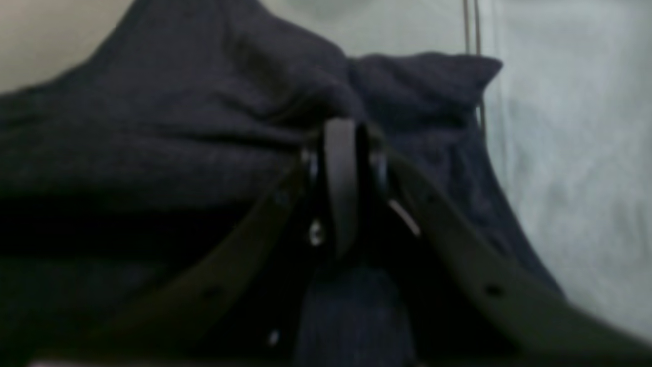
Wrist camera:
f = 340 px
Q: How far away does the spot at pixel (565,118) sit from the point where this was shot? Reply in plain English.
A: The camera is separated from the spot at pixel (565,118) by 17.5 centimetres.
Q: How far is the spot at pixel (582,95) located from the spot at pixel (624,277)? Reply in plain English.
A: distance from the spot at pixel (582,95) to the spot at pixel (624,277) is roughly 9.8 centimetres
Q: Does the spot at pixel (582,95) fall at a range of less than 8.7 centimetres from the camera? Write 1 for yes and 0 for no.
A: 0
